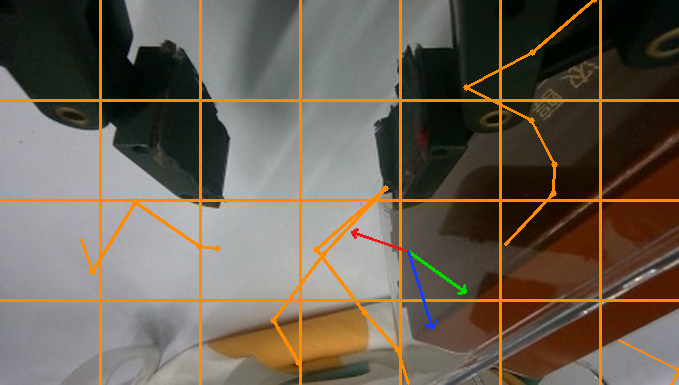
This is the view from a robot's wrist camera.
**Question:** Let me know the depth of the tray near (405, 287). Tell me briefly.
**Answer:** Maybe 10.4 cm.

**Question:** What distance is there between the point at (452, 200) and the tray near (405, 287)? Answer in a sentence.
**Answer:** I'd say 3.0 cm.

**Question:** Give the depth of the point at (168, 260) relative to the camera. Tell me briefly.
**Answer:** About 16.2 cm.

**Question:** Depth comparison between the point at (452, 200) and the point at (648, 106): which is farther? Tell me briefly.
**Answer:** the point at (452, 200)

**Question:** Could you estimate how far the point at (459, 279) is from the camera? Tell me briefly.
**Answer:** Around 8.7 cm.

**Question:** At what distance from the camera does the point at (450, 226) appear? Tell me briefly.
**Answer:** Roughly 9.7 cm from the viewpoint.

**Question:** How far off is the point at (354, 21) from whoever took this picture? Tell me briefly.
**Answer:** Around 10.2 cm.

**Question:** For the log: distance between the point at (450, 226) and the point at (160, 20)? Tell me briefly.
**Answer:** 10.3 cm or so.

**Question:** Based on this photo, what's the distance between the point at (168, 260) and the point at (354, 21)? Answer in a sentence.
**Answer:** I'd say 13.2 cm.

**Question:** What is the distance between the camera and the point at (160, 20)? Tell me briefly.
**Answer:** About 10.1 cm.

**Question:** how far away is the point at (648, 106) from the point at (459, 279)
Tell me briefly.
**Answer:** 5.2 cm or so.

